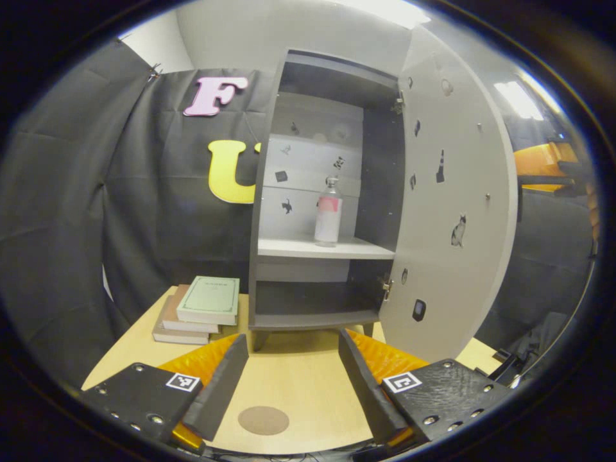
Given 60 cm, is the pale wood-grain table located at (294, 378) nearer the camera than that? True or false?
True.
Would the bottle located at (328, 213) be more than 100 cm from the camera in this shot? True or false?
False.
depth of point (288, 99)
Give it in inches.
26
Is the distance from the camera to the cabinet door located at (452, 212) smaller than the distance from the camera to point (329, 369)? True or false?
True.
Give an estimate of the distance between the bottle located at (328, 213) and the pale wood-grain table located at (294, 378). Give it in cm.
51
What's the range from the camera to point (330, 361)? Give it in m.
0.48
